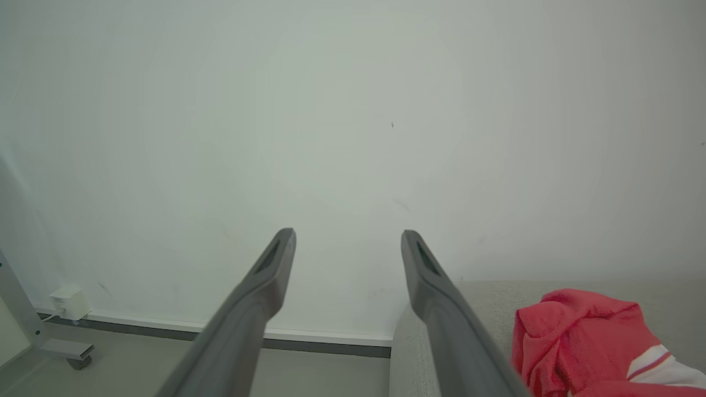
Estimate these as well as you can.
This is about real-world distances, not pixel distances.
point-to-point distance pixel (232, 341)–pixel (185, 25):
25.1 inches
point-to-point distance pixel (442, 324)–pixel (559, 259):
24.1 inches
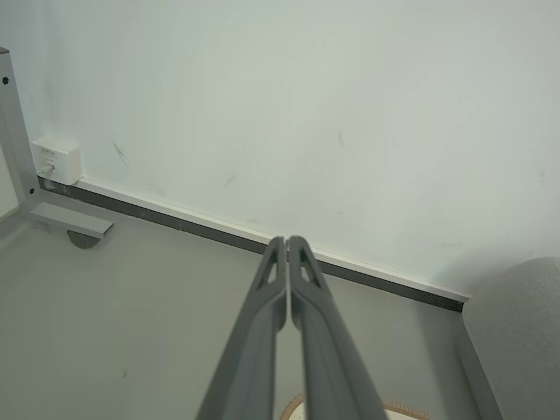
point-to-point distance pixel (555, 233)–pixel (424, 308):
14.0 inches
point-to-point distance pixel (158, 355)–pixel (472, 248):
29.2 inches
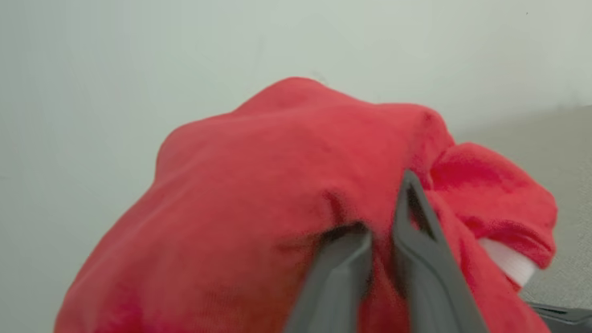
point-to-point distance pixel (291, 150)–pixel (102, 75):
18.3 inches
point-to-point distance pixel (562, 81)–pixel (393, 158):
47.5 inches
